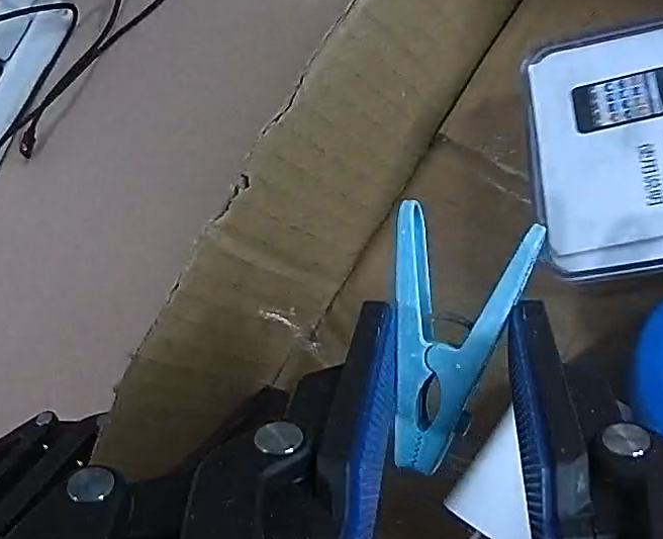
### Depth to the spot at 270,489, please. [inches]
3.1 in

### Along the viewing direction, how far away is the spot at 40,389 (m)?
0.322 m

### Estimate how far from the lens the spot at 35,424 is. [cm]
20.8 cm

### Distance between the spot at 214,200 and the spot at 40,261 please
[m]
0.150 m

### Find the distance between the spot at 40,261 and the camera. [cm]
34.8 cm

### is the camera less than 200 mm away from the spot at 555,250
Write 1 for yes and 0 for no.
1

